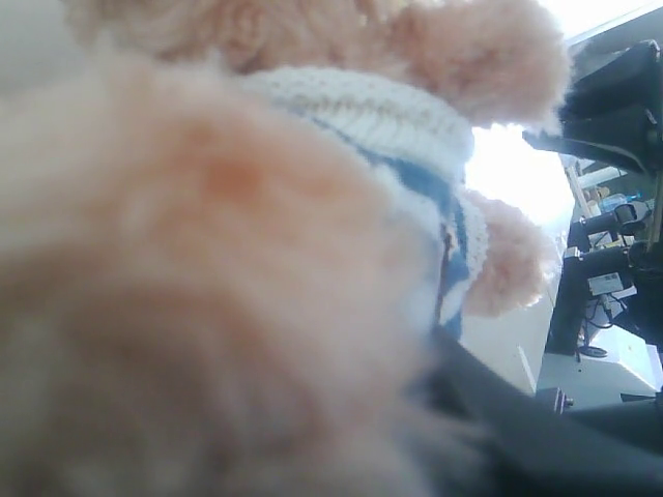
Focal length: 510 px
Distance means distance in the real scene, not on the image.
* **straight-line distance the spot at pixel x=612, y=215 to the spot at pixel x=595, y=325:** 0.44 m
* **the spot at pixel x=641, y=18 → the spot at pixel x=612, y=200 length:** 0.82 m
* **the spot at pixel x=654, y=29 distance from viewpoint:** 2.24 m
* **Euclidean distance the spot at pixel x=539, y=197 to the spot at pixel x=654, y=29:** 1.71 m
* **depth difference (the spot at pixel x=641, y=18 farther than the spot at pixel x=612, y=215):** 0.76 m
